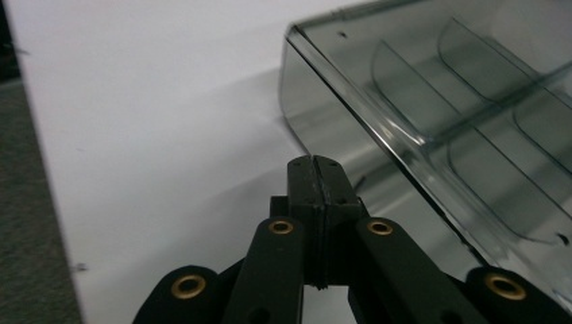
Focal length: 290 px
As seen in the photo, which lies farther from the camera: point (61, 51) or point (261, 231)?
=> Of point (61, 51) and point (261, 231), the one farther from the camera is point (61, 51).
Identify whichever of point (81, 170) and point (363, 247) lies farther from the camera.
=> Of point (81, 170) and point (363, 247), the one farther from the camera is point (81, 170).
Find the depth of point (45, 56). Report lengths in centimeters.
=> The camera is separated from point (45, 56) by 16.0 cm.
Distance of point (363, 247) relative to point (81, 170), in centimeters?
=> Point (81, 170) and point (363, 247) are 12.8 cm apart.
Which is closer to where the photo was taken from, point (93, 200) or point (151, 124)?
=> Of point (93, 200) and point (151, 124), nearest the camera position is point (93, 200).
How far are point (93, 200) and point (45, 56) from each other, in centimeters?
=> The segment joining point (93, 200) and point (45, 56) has a length of 9.7 cm.
